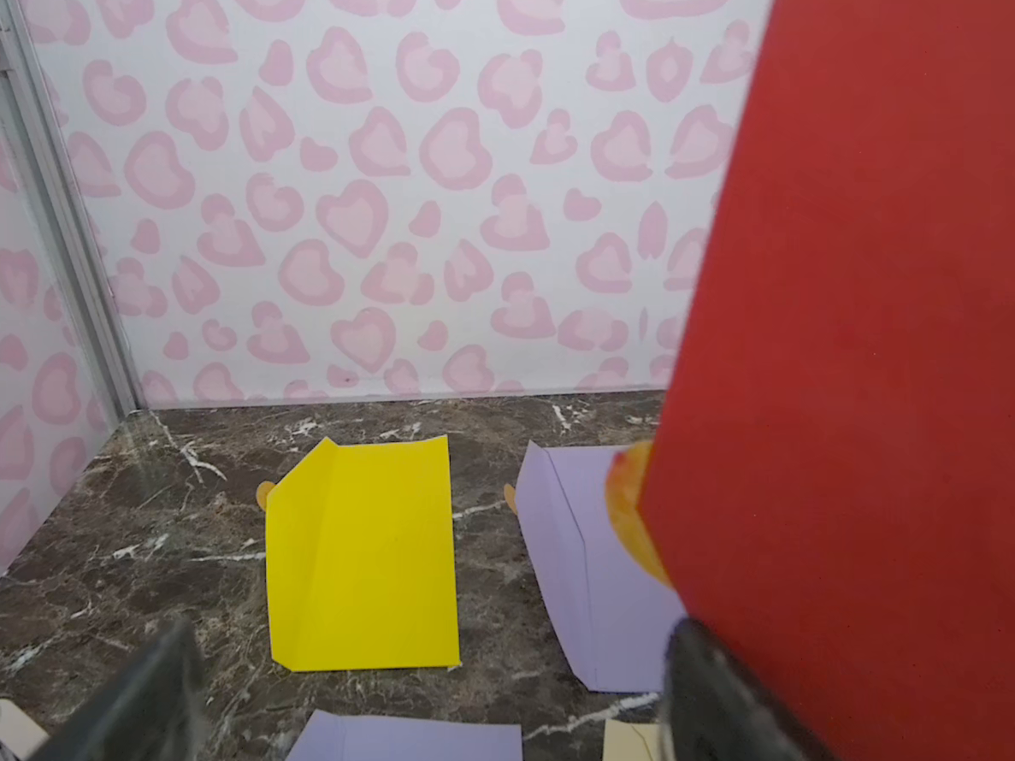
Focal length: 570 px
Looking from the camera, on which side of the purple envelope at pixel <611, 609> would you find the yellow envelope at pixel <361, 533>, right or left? left
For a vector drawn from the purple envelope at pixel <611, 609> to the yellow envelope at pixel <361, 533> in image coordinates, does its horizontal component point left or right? left
